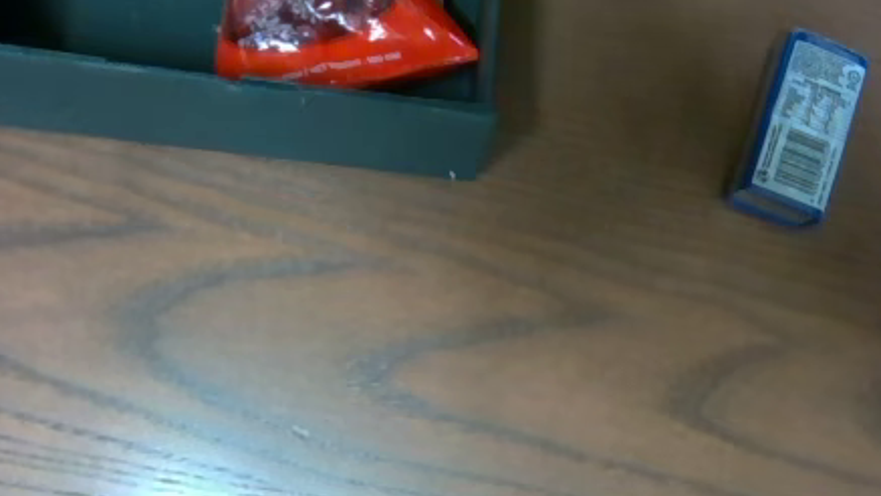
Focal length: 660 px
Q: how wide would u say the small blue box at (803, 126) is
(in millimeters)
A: 39 millimeters or so.
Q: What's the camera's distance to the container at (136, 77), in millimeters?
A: Roughly 200 millimeters.
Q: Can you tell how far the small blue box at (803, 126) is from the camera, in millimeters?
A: About 277 millimeters.
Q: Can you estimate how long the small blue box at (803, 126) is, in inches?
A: About 3.2 inches, I think.
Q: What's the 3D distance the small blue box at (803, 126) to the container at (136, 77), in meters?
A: roughly 0.257 meters
